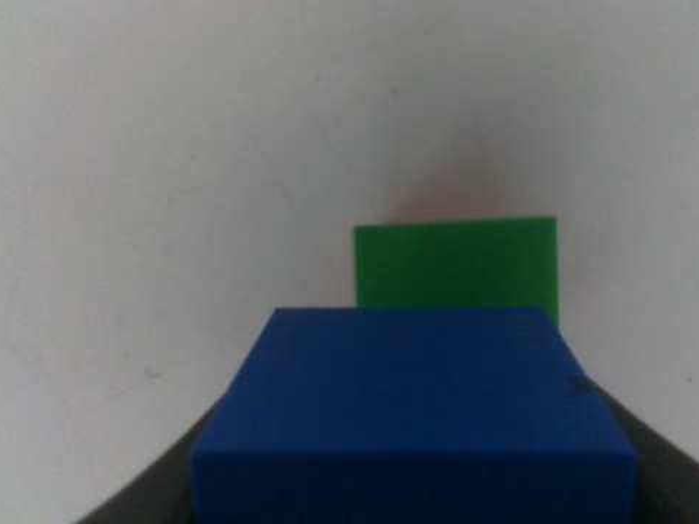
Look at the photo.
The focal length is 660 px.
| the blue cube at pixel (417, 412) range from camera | 4.2 in |
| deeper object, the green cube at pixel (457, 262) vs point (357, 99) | point (357, 99) |
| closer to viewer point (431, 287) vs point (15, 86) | point (431, 287) |
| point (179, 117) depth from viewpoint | 10.3 in |
